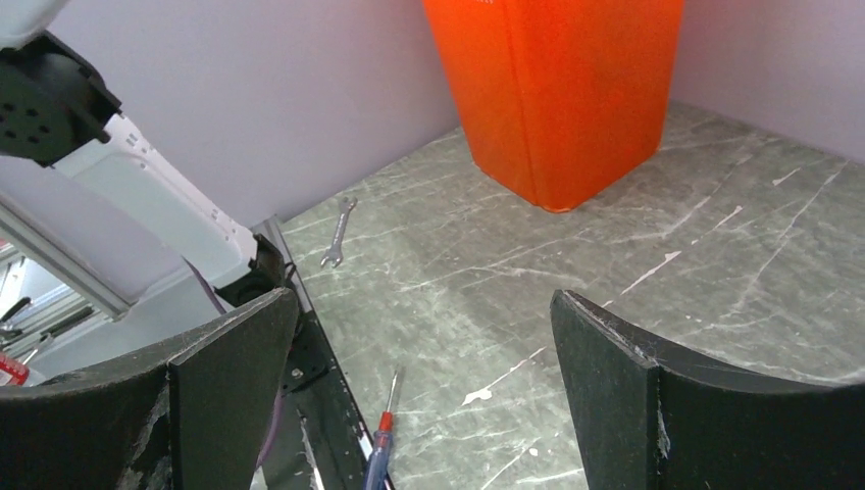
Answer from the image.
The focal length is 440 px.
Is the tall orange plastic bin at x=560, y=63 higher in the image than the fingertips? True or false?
true

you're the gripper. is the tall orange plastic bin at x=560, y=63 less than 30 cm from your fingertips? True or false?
false

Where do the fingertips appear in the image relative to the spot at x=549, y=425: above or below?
above

